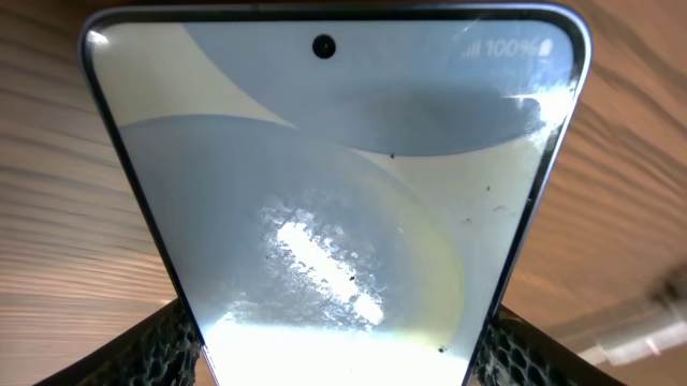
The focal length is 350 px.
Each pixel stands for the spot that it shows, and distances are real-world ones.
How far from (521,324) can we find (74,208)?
0.11 meters

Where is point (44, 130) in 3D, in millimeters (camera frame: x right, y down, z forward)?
(-64, -14, 74)

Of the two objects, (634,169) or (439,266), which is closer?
(439,266)

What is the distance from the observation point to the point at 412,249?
7.3cm

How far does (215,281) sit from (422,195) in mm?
50

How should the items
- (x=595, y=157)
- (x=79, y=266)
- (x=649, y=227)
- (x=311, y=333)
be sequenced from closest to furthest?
1. (x=311, y=333)
2. (x=79, y=266)
3. (x=595, y=157)
4. (x=649, y=227)

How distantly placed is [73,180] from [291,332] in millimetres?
66

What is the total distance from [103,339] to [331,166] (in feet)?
0.50

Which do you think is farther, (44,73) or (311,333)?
(311,333)

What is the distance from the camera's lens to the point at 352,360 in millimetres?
94

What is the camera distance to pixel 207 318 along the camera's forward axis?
0.09 metres

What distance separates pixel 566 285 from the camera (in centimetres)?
25.1

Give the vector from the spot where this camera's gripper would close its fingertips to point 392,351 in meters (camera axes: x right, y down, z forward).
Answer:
(0.013, 0.007, -0.005)

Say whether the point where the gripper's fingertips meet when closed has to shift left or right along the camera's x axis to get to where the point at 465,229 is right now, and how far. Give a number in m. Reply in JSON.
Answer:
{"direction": "right", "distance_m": 0.025}

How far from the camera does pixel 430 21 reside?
0.05m

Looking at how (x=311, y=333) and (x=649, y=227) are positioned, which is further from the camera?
(x=649, y=227)

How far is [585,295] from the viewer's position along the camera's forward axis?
0.933 ft

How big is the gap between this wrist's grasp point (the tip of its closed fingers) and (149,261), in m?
0.07

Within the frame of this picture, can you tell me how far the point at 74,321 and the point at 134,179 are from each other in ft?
0.35

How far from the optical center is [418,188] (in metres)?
0.07

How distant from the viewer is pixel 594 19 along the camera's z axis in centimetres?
8.5

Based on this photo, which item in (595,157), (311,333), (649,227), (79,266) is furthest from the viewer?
(649,227)

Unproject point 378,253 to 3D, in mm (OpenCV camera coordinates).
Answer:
(7, 13, 74)

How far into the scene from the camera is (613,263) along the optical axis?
0.780 ft

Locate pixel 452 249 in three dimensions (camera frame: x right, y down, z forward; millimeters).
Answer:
(22, 12, 72)

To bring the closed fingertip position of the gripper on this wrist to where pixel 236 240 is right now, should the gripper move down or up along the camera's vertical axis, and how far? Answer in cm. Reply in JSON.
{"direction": "up", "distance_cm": 2.4}

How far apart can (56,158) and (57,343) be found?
4.33 inches
